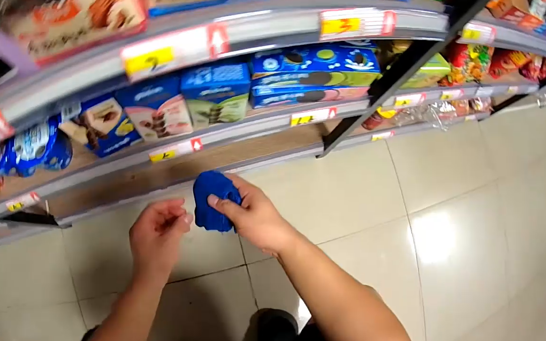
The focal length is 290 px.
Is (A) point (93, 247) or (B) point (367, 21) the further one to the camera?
(A) point (93, 247)

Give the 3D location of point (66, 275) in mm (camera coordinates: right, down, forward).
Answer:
(-694, 343, 757)

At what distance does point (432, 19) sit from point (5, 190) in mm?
772

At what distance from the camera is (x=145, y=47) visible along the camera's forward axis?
22.2 cm

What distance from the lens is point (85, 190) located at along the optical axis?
0.728 meters

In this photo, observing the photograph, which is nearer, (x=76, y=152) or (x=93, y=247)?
(x=76, y=152)

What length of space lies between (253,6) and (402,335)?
0.443 metres

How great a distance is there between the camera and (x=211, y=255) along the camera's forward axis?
2.802ft

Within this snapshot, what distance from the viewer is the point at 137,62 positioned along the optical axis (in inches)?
9.04

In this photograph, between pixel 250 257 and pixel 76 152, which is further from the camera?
pixel 250 257

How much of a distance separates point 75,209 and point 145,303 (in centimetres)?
55.1

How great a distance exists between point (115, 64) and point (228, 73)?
157 millimetres

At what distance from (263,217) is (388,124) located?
655mm

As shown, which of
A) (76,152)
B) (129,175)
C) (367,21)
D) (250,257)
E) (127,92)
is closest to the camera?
(367,21)

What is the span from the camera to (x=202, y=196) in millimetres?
445

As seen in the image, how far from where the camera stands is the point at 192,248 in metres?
0.853

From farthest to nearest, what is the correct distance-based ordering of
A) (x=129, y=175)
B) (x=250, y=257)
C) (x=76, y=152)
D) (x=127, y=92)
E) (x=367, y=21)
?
(x=250, y=257) → (x=129, y=175) → (x=76, y=152) → (x=127, y=92) → (x=367, y=21)

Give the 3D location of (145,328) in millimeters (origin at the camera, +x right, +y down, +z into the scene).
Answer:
(-197, 249, 380)

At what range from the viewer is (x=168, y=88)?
1.148 feet

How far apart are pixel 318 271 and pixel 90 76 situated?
0.364 meters

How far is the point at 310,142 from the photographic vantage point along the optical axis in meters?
0.858

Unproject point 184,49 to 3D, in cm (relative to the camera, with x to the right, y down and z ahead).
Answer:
(-7.6, -11.1, 23.9)

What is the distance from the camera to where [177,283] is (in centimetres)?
81.9
